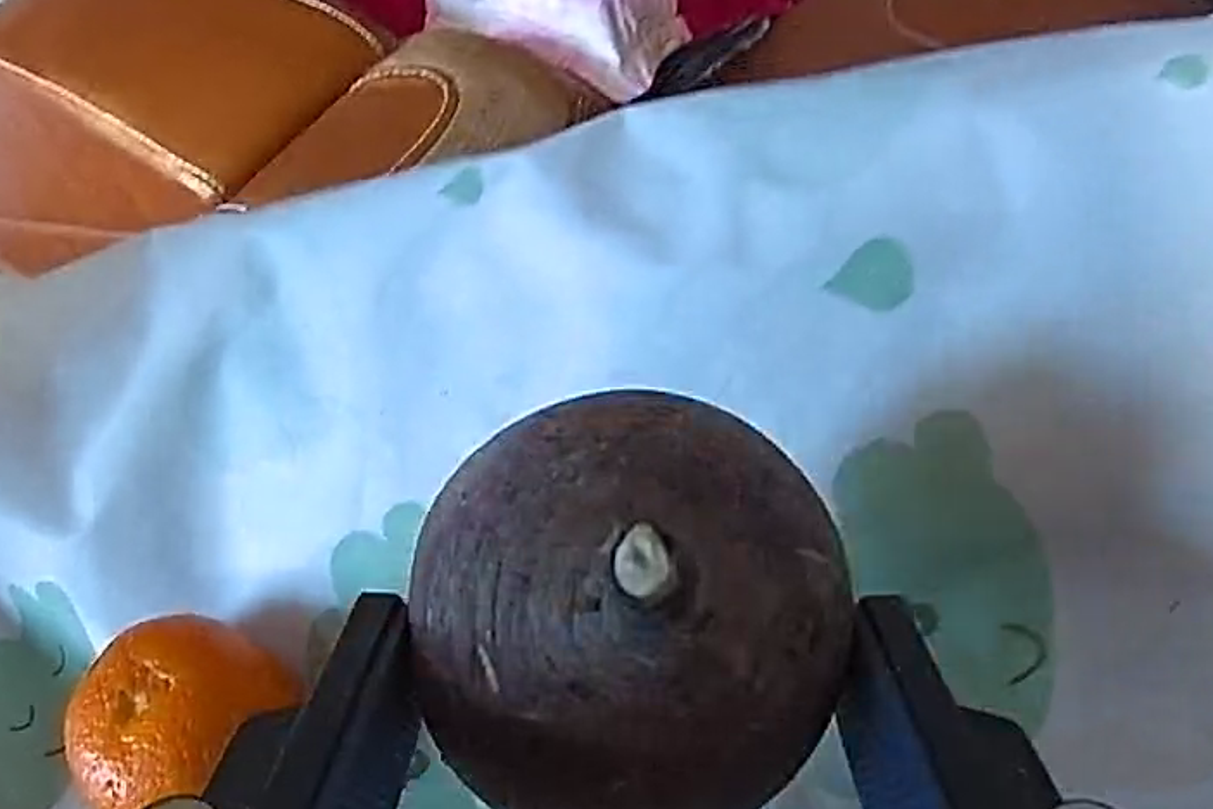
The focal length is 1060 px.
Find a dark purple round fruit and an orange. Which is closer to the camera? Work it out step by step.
Dark purple round fruit: pixel (624, 588), depth ~ 9.5 cm
Orange: pixel (154, 713), depth ~ 16.2 cm
Depths: 9.5 < 16.2
Answer: dark purple round fruit
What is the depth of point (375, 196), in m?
0.209
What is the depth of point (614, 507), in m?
0.101
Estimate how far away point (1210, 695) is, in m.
0.138
